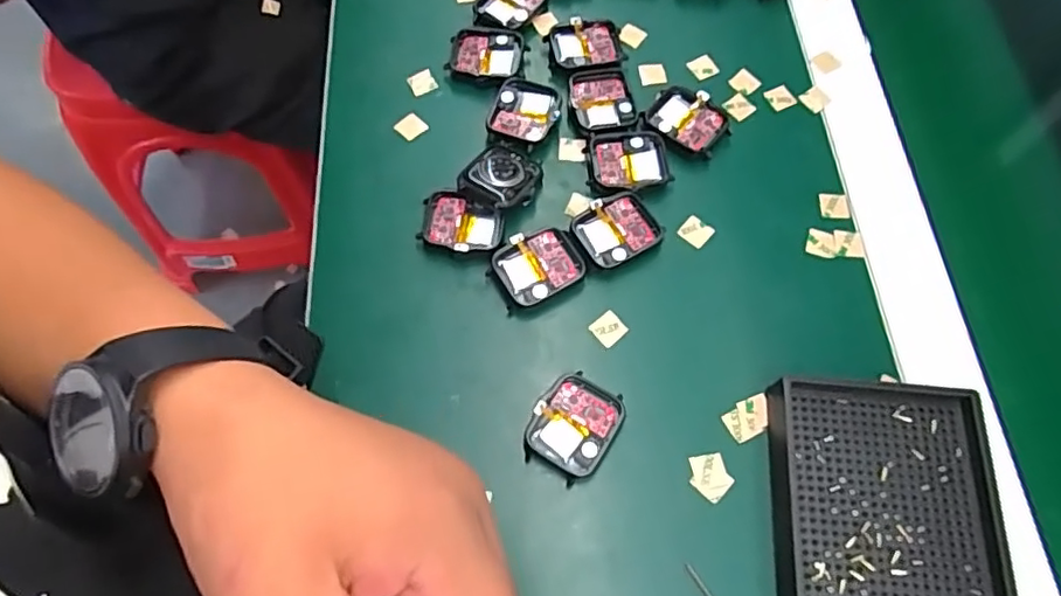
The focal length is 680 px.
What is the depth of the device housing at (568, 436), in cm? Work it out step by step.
Opposite edges: (582, 373), (528, 461)
Real size ≈ 4.9 cm
Size in pixels = √((582 - 528)² + (461 - 373)²) = 103 px
Distance = focal length × real size / size in pixels = 680 × 4.9 / 103 = 32.3 cm
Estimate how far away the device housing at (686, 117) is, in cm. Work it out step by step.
Opposite edges: (660, 93), (719, 140)
Real size ≈ 4.5 cm
Size in pixels = √((719 - 660)² + (140 - 93)²) = 75 px
Distance = focal length × real size / size in pixels = 680 × 4.5 / 75 = 40.8 cm
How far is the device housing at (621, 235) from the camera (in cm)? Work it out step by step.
Opposite edges: (585, 254), (648, 211)
Real size ≈ 4.2 cm
Size in pixels = √((648 - 585)² + (254 - 211)²) = 76 px
Distance = focal length × real size / size in pixels = 680 × 4.2 / 76 = 37.6 cm
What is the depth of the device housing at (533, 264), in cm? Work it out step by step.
Opposite edges: (494, 281), (573, 240)
Real size ≈ 4.6 cm
Size in pixels = √((573 - 494)² + (281 - 240)²) = 89 px
Distance = focal length × real size / size in pixels = 680 × 4.6 / 89 = 35.1 cm
